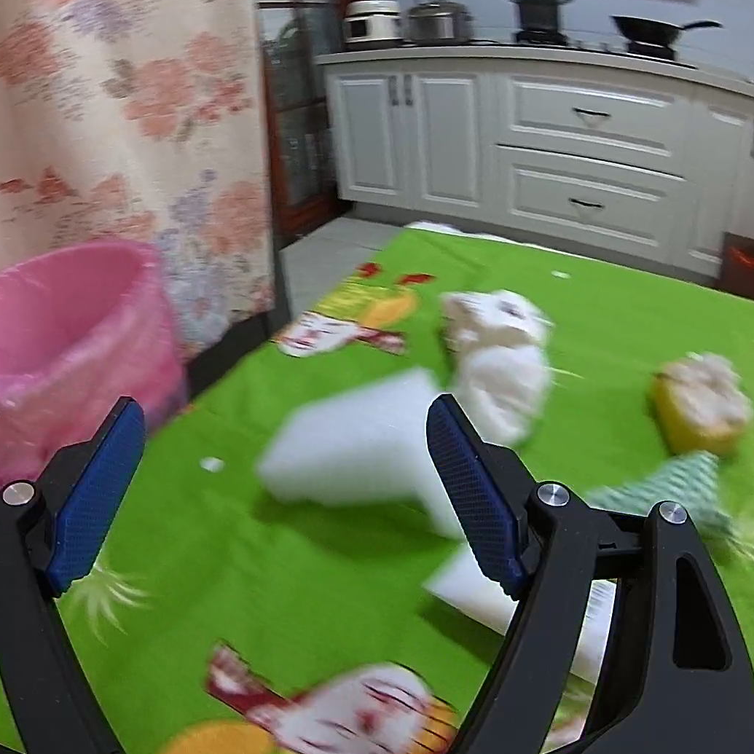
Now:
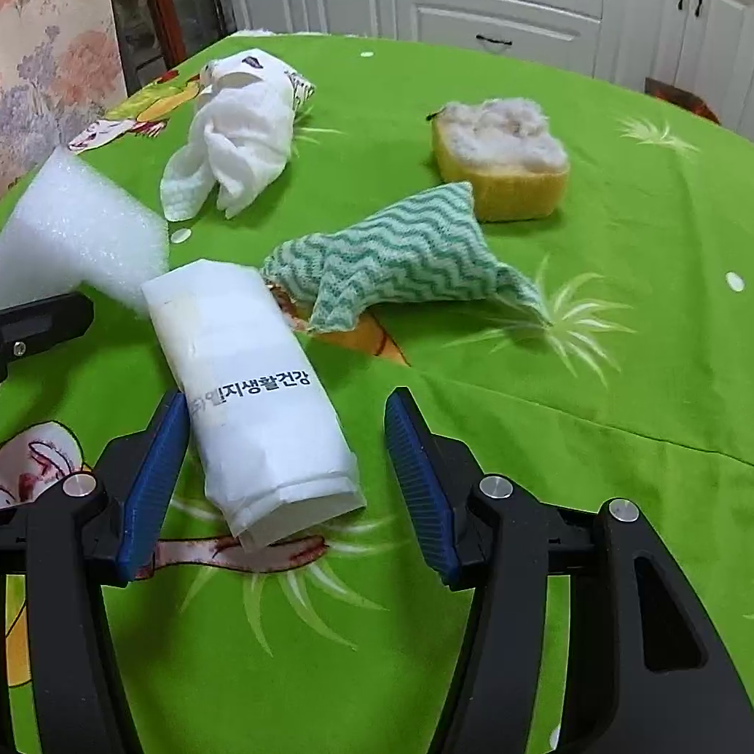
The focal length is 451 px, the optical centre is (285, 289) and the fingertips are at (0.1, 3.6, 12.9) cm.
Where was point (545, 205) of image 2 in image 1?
[730, 448]
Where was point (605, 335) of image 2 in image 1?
out of view
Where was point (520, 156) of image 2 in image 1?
[724, 414]
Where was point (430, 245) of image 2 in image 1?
[698, 509]
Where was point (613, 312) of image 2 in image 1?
out of view
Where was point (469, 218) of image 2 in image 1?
[716, 485]
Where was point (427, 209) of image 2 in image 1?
[694, 479]
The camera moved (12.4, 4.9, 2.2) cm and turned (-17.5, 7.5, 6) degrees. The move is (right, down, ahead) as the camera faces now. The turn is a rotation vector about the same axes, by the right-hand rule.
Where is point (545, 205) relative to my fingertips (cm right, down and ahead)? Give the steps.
In image 1: (730, 448)
Lens distortion: too large to triangulate
Depth ≈ 17.0 cm
Right of the camera ≈ 11.3 cm
Down from the camera ≈ -3.7 cm
From the fingertips = (right, down, depth) - fingertips = (11.3, -3.7, 17.0) - (0.1, 3.6, 12.9) = (11.2, -7.3, 4.1) cm
Is that point where the fingertips would close? no
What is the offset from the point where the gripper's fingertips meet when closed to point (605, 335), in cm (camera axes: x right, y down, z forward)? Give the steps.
In image 1: out of view, so can't triangulate
Depth ≈ 13.4 cm
Right of the camera ≈ 11.7 cm
Down from the camera ≈ 1.7 cm
From the fingertips = (right, down, depth) - fingertips = (11.7, 1.7, 13.4) - (0.1, 3.6, 12.9) = (11.6, -1.9, 0.5) cm
Is that point where the fingertips would close? no
